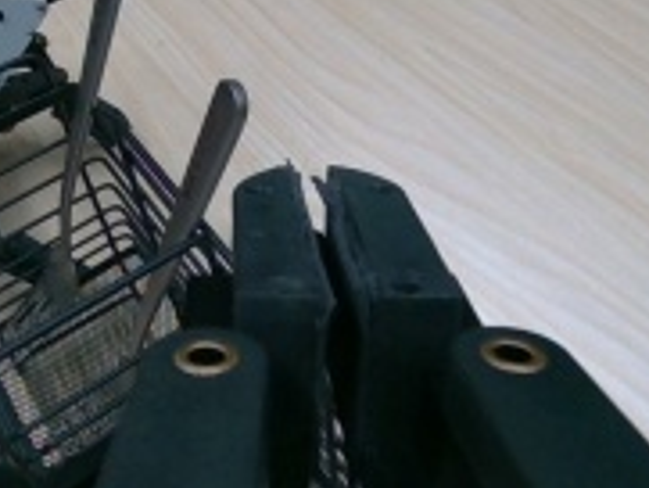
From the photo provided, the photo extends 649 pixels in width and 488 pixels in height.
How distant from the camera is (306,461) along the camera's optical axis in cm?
8.2

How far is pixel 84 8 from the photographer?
50.5 cm

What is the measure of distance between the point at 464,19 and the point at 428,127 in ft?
0.310

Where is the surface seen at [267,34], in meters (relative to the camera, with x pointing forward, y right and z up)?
(0.479, -0.036, 0.131)

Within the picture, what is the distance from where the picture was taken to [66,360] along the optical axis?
1.148 feet

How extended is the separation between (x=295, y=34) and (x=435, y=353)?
1.388ft

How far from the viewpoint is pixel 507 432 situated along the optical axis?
63mm

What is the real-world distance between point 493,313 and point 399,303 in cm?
29.1

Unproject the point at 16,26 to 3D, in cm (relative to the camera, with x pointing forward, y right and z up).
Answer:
(31.7, -13.2, 9.3)

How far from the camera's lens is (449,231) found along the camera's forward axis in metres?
0.387

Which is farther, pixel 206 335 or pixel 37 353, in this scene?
pixel 37 353

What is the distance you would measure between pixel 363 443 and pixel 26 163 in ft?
1.286

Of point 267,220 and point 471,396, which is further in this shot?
point 267,220

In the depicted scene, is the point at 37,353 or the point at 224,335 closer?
the point at 224,335

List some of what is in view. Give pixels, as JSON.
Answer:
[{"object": "caddy", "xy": [23, 342]}]

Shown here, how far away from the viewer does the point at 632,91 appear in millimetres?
435

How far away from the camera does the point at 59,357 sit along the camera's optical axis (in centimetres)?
35.1

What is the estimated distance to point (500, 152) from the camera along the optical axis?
1.360ft
